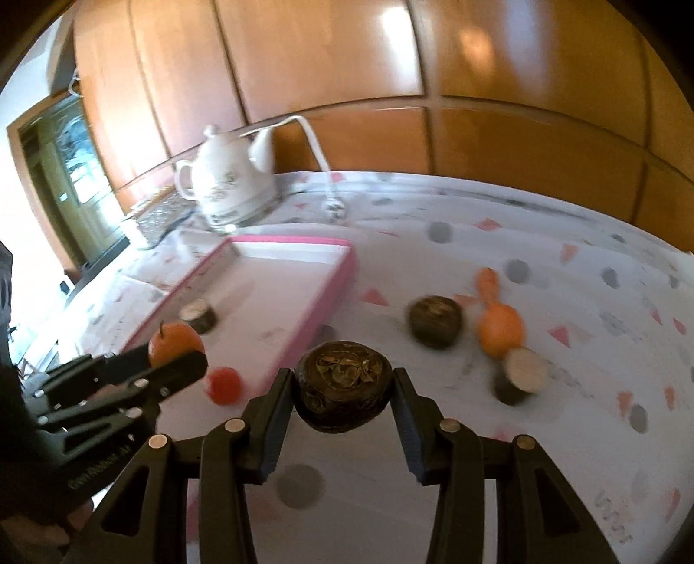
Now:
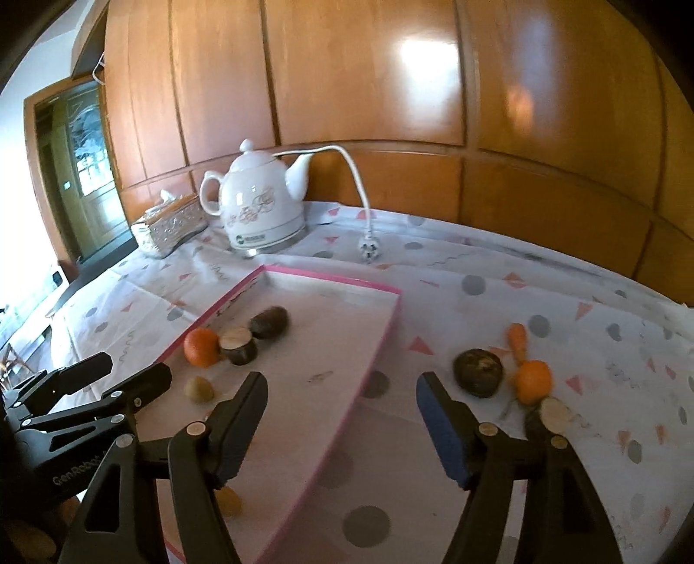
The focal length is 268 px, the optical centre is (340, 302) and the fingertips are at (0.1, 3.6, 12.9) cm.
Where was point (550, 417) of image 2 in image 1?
[519, 371]
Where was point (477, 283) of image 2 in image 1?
[443, 230]
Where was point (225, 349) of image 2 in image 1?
[185, 320]
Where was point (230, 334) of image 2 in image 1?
[190, 306]
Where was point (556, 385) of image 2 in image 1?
[529, 334]
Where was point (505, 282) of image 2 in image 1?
[477, 227]
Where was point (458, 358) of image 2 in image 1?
[413, 307]
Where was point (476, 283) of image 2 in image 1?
[442, 229]
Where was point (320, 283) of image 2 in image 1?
[279, 246]
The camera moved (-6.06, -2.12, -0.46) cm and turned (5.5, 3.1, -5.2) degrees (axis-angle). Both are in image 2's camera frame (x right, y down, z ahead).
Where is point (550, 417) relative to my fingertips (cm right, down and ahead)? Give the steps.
In image 1: (519, 371)
Lens distortion: too large to triangulate
Depth ≈ 14.7 cm
Right of the camera ≈ 16.6 cm
Down from the camera ≈ 9.1 cm
Offset = (right, down, depth) - fingertips = (16.6, 9.1, 14.7) - (0.1, 3.6, 12.9) = (16.5, 5.5, 1.8) cm
Between the fingers? no
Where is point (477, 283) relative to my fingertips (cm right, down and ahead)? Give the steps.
In image 1: (443, 230)
Lens distortion: too large to triangulate
Depth ≈ 29.7 cm
Right of the camera ≈ 16.8 cm
Down from the camera ≈ -2.3 cm
Offset = (right, down, depth) - fingertips = (16.8, -2.3, 29.7) - (0.1, 3.6, 12.9) = (16.7, -5.9, 16.8) cm
Between the fingers? no
